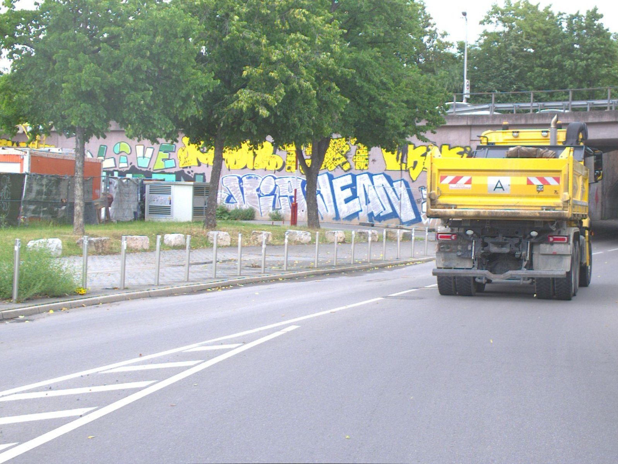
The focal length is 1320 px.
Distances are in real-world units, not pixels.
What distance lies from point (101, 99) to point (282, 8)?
8.91m

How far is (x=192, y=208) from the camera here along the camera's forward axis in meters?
52.7

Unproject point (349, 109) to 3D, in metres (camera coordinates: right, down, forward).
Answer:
(1.36, -4.06, 44.18)

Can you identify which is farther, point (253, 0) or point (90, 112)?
point (253, 0)

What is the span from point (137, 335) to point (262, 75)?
1029 inches

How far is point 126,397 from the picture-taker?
10.7 metres

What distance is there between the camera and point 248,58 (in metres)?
42.5

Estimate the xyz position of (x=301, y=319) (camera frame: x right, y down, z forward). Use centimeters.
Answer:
(-10, 123, 1870)

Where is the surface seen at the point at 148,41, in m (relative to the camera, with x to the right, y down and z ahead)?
(-4.11, -4.86, 33.92)

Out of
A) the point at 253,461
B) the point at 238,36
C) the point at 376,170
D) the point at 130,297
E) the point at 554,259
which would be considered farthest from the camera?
the point at 376,170

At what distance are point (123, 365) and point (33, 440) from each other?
4132mm

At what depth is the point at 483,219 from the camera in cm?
2303

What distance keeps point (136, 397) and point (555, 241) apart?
13.9 metres

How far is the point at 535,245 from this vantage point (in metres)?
23.3

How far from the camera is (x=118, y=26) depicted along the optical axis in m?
34.9

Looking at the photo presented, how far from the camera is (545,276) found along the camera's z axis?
74.8ft

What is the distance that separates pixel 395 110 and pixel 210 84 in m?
14.6

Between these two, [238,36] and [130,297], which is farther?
[238,36]

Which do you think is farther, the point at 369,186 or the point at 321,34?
the point at 369,186

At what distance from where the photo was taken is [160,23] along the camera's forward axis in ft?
115

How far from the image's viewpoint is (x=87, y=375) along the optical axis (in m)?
12.0

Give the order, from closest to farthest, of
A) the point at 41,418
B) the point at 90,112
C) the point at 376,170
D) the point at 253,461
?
1. the point at 253,461
2. the point at 41,418
3. the point at 90,112
4. the point at 376,170

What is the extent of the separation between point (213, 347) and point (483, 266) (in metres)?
9.63
